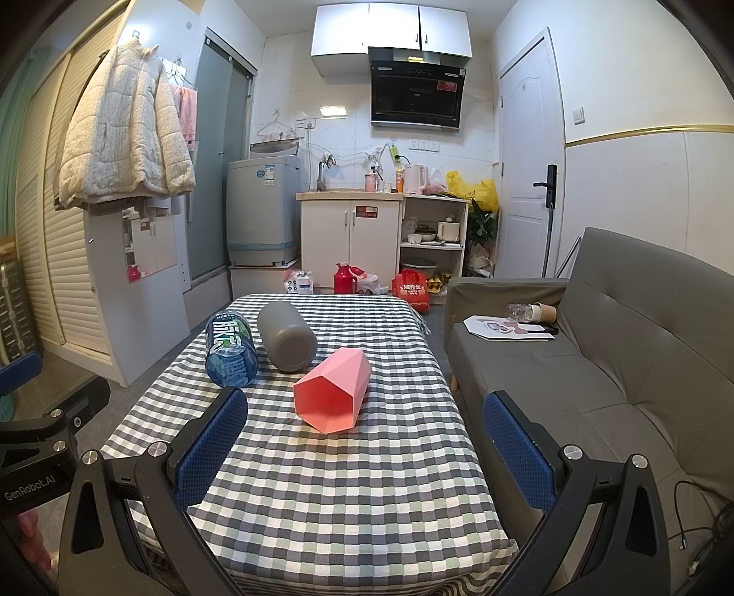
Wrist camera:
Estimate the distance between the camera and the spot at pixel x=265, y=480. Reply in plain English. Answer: I'd estimate 0.7 ft.
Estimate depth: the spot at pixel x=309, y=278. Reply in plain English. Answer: About 6.4 ft from the camera.
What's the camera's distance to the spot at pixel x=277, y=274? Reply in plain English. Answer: It's about 6.5 ft away.
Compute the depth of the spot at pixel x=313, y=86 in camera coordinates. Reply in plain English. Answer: Depth: 6.2 ft.
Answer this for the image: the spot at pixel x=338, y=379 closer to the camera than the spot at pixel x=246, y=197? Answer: yes
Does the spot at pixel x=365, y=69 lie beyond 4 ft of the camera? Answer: yes
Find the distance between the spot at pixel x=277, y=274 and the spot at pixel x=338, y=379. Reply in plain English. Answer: About 6.1 ft, straight-line.
